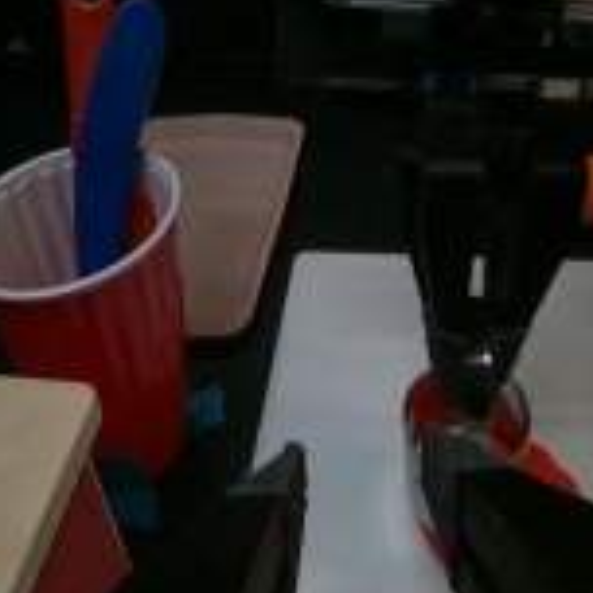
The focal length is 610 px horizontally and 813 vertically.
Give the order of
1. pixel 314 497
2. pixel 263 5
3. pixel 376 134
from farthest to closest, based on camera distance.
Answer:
pixel 263 5 > pixel 376 134 > pixel 314 497

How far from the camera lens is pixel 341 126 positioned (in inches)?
20.39

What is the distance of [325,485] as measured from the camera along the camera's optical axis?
0.966 ft

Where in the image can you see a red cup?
[72, 298]

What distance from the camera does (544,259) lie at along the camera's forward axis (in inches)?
8.49

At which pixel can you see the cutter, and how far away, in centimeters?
(477,388), 22.5 centimeters

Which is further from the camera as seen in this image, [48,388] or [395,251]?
[395,251]

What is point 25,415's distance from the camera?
7.95 inches

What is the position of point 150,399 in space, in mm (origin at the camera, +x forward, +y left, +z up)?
(291, 68, -37)

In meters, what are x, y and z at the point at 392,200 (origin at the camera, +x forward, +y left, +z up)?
(0.442, -0.070, 0.051)

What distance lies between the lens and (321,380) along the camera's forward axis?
0.338 metres

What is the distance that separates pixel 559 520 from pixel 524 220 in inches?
5.36

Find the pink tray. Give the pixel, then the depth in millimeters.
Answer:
(236, 204), 460 millimeters

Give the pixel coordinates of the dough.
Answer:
[552, 470]

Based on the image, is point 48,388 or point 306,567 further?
point 306,567

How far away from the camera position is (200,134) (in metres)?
0.532

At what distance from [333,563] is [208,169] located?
0.294m

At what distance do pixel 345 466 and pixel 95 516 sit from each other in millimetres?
128

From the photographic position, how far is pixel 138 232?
1.031 ft

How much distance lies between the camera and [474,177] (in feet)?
0.663

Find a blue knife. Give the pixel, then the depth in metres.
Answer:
(118, 103), 0.291 metres

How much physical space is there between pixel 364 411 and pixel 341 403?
0.013 meters
